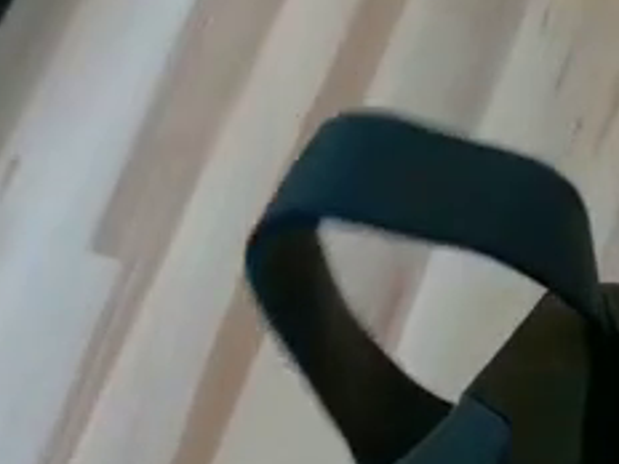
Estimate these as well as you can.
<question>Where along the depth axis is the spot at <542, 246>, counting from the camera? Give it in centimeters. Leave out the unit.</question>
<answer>8.9</answer>
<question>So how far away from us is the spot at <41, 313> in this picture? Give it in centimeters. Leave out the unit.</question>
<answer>32.7</answer>
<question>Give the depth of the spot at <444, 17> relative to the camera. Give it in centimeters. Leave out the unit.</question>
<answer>32.1</answer>
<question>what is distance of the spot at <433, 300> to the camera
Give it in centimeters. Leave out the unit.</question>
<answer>30.0</answer>
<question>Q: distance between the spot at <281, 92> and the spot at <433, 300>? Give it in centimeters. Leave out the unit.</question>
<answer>9.6</answer>
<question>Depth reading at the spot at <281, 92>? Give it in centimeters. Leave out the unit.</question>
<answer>32.7</answer>
